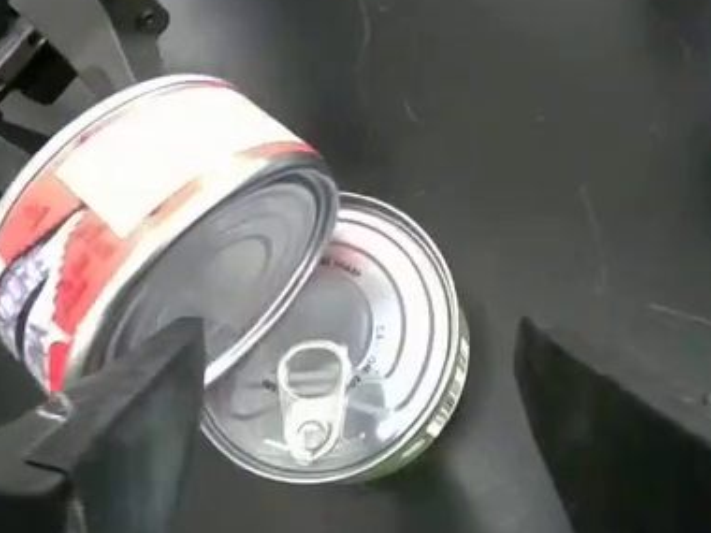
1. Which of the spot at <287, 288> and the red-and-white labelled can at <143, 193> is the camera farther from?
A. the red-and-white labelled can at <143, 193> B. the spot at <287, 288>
B. the spot at <287, 288>
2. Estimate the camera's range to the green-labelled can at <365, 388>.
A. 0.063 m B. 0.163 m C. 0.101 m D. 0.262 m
B. 0.163 m
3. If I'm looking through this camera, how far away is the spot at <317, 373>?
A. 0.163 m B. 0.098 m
A. 0.163 m
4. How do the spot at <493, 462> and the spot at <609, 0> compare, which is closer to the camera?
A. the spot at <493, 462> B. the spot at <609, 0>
A. the spot at <493, 462>
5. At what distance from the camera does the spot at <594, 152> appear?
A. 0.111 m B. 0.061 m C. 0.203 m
C. 0.203 m
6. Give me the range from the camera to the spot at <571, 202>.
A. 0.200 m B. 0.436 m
A. 0.200 m
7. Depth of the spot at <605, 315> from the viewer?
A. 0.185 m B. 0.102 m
A. 0.185 m
